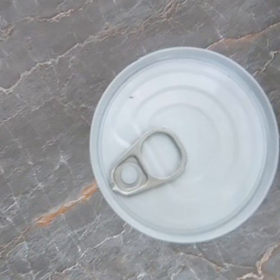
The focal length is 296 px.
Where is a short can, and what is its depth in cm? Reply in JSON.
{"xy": [184, 145], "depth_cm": 12.9}
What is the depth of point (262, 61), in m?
0.181
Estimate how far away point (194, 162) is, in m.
0.129
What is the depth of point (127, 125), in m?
0.133
